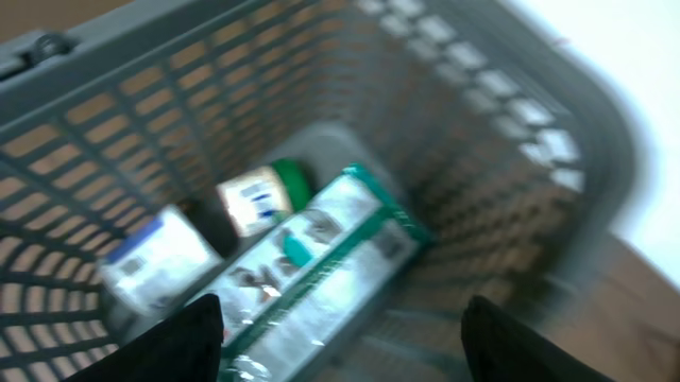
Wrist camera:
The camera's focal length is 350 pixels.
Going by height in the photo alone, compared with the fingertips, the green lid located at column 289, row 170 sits higher.
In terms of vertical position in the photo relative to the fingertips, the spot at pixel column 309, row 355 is further down.
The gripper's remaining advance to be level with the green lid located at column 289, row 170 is 289 millimetres.
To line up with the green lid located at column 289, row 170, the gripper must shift left.
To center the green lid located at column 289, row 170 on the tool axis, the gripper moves 59 millimetres to the left and 78 millimetres down.
